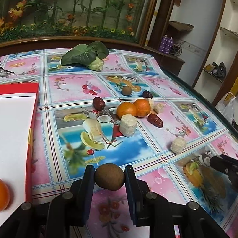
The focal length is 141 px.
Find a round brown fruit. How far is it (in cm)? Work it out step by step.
Location: (109, 177)
Edge pixels: (105, 189), (114, 163)
Apparent span = sqrt((114 - 105)^2 + (189 - 163)^2) = 28 px
Real span: about 2.2 cm
Distance from the camera = focal length * real span / apparent span = 141 * 2.2 / 28 = 11.1 cm
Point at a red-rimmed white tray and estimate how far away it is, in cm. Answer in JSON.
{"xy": [5, 137], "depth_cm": 14.5}
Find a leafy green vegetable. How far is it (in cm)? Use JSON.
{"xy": [86, 55], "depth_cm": 33.5}
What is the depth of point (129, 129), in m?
0.189
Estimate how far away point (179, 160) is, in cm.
18.8
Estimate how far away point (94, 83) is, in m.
0.302
